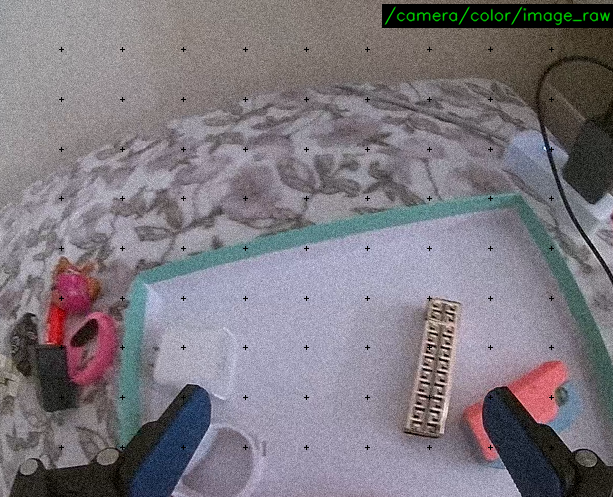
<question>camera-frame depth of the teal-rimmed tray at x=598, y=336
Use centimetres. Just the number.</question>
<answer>12.9</answer>
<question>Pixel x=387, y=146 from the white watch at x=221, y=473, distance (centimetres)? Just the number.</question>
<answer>29.8</answer>
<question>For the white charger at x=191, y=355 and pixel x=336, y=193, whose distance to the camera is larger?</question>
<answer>pixel x=336, y=193</answer>
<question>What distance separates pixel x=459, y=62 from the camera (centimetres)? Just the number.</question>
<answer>39.7</answer>
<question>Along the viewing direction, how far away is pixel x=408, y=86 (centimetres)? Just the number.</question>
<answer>37.8</answer>
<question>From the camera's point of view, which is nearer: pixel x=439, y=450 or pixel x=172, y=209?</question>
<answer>pixel x=439, y=450</answer>
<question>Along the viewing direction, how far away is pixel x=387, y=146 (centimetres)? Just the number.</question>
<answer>29.8</answer>
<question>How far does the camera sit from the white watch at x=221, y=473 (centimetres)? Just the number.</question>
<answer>15.2</answer>
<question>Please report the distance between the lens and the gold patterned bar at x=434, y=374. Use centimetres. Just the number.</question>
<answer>15.2</answer>
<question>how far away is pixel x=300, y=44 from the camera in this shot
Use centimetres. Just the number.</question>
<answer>39.9</answer>
